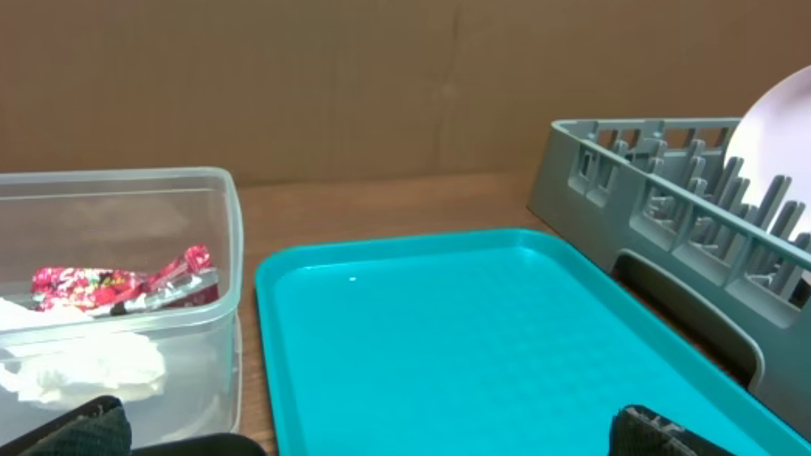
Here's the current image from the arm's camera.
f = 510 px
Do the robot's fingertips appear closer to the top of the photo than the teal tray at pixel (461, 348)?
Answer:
No
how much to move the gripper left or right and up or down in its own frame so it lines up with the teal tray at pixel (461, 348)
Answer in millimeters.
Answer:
Right by 65 mm and down by 158 mm
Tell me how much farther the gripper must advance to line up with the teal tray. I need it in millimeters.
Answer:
230 mm
